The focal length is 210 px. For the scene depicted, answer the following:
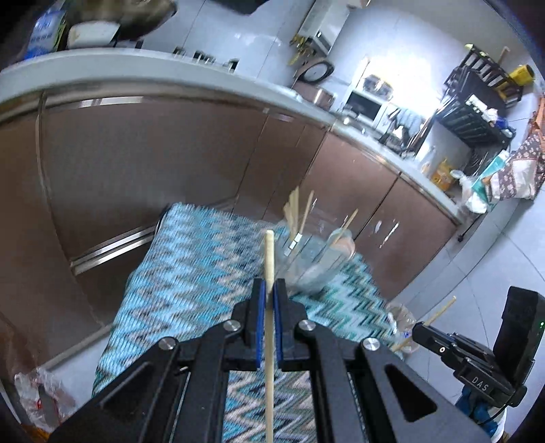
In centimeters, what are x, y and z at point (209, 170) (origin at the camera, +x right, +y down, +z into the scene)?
(-15.8, -15.3, 51.9)

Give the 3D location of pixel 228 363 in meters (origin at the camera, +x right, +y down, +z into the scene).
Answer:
(-0.015, 0.050, 0.065)

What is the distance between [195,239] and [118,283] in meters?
0.27

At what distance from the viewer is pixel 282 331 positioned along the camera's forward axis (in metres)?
0.08

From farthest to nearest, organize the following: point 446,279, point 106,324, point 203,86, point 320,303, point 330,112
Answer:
point 330,112
point 446,279
point 106,324
point 320,303
point 203,86

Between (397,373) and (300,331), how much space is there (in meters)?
0.04

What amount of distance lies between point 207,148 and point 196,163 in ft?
0.14

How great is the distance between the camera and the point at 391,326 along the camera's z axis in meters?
0.44

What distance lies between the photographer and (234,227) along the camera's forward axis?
0.51 meters

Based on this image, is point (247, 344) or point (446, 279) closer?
point (247, 344)

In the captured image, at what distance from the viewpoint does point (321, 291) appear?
0.46 m

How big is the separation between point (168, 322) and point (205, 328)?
6.0cm

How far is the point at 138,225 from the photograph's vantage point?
0.42 meters

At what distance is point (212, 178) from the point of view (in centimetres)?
55.0

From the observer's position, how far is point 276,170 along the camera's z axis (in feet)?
2.77

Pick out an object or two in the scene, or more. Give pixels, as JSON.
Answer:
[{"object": "thin pale wooden chopstick", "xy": [269, 307]}]

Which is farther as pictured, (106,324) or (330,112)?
(330,112)

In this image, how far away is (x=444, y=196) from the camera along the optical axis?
0.78 m
